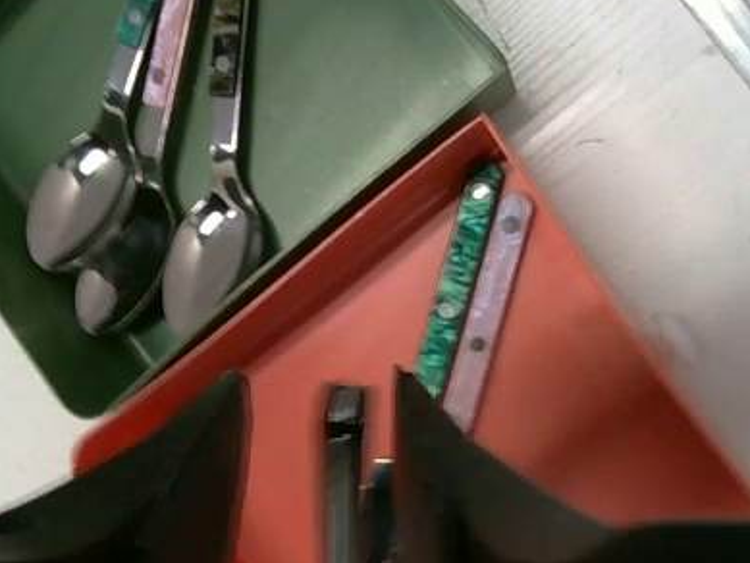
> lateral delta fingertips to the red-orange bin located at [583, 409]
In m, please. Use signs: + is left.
-0.09
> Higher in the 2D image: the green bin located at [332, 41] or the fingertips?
the green bin located at [332, 41]
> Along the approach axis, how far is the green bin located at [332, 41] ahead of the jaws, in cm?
18
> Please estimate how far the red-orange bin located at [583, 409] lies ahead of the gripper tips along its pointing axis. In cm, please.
7
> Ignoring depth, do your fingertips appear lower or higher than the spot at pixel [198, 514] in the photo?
higher
